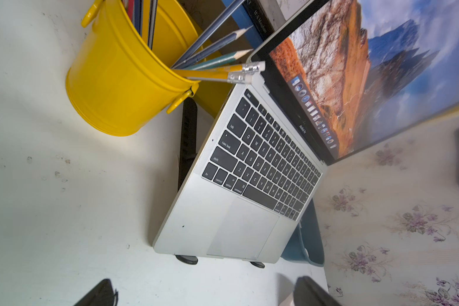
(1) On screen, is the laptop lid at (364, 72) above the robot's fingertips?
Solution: yes
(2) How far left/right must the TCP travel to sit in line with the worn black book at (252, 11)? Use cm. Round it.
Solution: right: 6
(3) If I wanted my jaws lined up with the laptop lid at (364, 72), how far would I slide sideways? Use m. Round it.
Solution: right: 0.18
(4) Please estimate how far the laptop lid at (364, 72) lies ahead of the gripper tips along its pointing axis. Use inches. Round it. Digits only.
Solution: 8
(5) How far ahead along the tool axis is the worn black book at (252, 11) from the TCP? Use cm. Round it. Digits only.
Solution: 27
